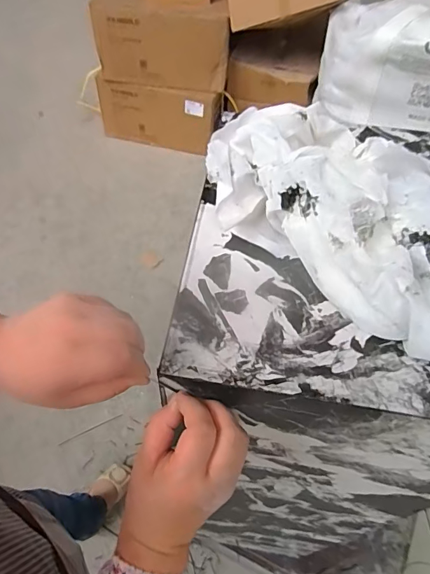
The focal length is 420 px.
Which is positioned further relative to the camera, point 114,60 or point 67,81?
point 67,81

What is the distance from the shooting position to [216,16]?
1.86 meters

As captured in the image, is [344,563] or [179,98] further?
[179,98]

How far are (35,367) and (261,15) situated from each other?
1.90m

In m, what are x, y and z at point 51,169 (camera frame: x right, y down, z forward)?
(-0.787, -0.537, 2.078)

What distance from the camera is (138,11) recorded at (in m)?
1.90

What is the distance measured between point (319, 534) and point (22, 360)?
0.66 metres

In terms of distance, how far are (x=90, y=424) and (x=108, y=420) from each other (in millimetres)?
63

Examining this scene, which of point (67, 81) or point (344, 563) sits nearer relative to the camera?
point (344, 563)

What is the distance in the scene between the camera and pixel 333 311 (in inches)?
14.33

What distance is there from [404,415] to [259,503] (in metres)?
0.37

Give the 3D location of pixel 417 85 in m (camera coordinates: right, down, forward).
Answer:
(0.711, -0.688, 1.696)

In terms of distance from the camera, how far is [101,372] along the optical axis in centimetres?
27.4

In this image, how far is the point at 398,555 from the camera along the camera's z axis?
0.99 metres

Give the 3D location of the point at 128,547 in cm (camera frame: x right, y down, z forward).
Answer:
(-6.7, 20.3, 29.3)

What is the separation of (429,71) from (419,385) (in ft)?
5.29

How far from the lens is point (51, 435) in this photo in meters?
1.31

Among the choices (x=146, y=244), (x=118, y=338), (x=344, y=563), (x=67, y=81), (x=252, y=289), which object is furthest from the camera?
(x=67, y=81)

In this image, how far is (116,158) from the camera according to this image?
2.18 metres

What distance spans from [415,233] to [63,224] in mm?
1699

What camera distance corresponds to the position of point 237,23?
187.1 cm

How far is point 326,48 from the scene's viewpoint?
185.1cm

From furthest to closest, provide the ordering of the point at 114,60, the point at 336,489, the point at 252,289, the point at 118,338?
the point at 114,60 > the point at 336,489 > the point at 252,289 > the point at 118,338
